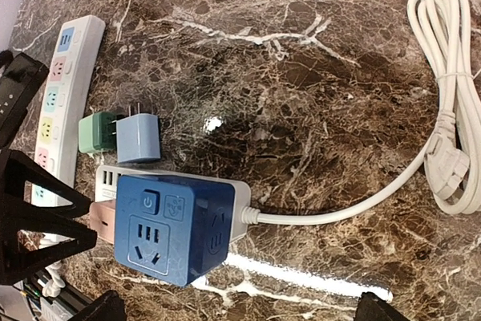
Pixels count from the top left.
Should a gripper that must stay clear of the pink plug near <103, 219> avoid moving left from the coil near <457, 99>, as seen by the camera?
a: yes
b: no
a
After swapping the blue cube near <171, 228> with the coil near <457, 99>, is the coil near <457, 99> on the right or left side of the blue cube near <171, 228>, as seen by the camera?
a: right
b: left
b
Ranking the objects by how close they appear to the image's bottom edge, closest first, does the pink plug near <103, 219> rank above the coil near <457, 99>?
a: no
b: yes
b
